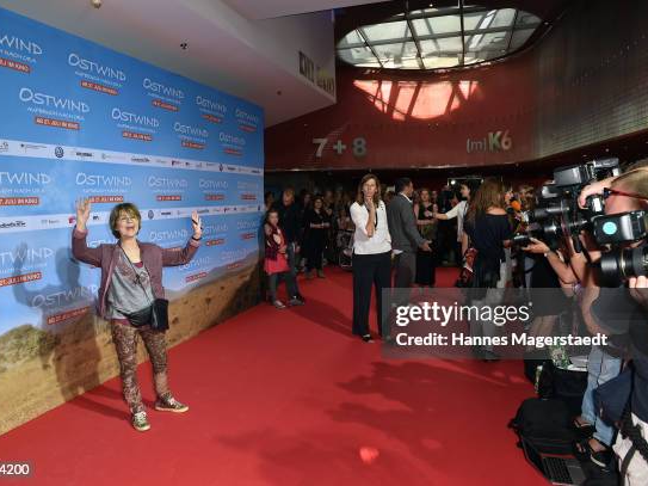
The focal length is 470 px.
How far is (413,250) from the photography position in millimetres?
4801

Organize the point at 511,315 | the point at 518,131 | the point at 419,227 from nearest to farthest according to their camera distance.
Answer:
the point at 511,315 → the point at 419,227 → the point at 518,131

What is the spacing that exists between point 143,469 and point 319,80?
559 cm

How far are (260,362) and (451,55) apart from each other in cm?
901

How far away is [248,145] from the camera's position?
6.19 m

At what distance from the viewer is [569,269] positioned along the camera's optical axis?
9.17ft

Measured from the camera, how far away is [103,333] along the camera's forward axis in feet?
12.2

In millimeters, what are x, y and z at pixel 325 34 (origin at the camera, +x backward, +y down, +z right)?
(-7032, -3121, 16)

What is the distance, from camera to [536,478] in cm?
236

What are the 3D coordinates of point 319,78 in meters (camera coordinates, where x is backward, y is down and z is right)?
(-6.74, -2.36, -0.07)

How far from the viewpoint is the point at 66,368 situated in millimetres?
3360

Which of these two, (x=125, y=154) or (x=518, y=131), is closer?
(x=125, y=154)

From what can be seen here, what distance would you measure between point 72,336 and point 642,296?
11.4 ft

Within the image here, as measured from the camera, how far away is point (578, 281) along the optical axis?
2.81 metres

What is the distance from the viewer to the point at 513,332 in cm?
445

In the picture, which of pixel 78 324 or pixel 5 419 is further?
pixel 78 324

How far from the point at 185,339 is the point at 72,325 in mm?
1460

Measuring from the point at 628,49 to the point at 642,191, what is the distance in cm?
687

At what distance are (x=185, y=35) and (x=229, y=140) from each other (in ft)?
6.33

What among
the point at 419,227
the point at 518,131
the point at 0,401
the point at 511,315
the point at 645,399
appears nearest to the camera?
the point at 645,399

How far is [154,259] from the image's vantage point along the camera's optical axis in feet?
9.74

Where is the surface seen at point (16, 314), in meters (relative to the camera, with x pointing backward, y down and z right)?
(-2.97, 0.46, -1.97)

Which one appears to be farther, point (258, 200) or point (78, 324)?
point (258, 200)
